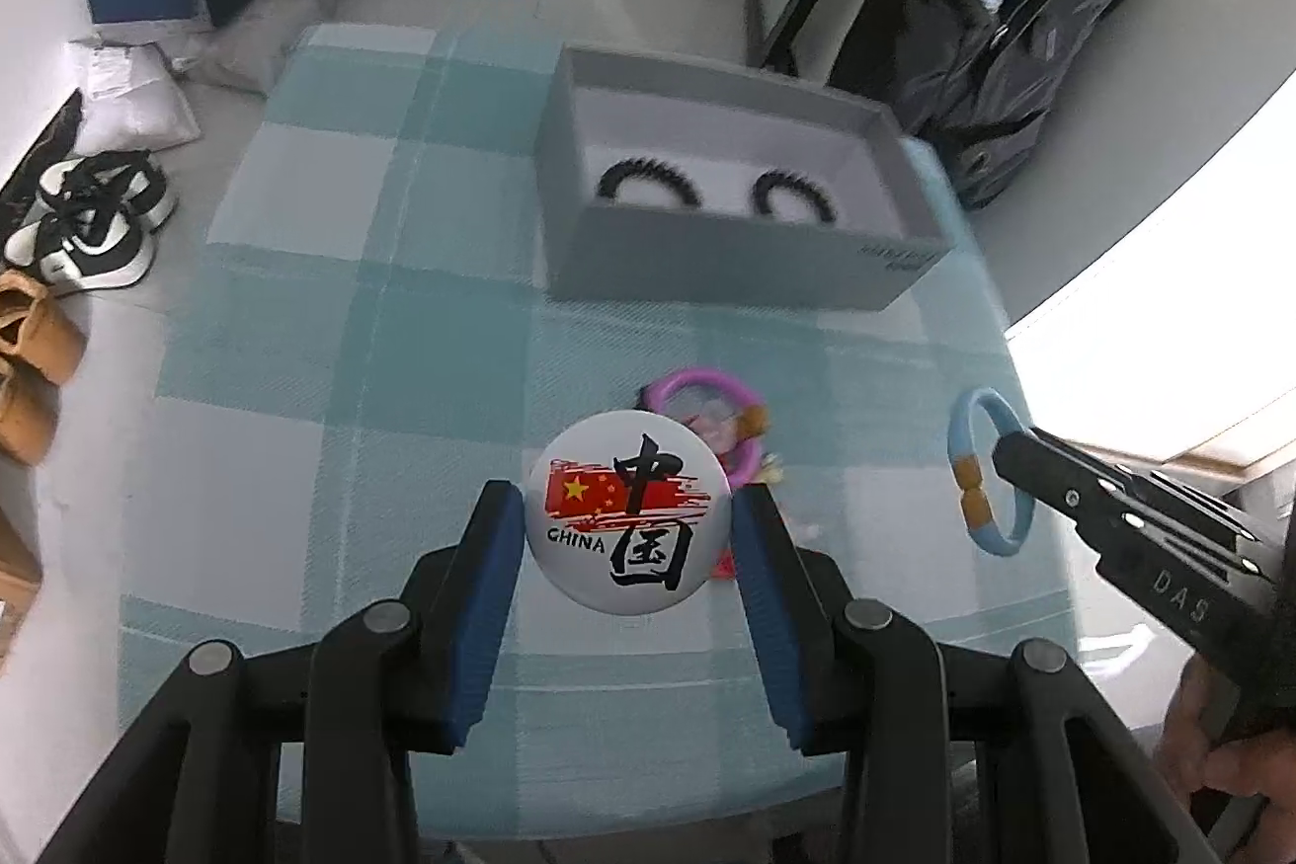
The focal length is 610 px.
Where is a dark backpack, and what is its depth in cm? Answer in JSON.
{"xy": [967, 74], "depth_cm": 45.4}
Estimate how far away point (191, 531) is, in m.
0.166
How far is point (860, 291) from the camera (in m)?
0.285
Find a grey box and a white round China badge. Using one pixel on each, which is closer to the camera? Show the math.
Grey box: pixel (720, 123), depth ≈ 30.0 cm
White round China badge: pixel (626, 498), depth ≈ 11.8 cm
Compare the depths: 11.8 < 30.0
Closer: white round China badge
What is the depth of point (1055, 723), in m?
0.049
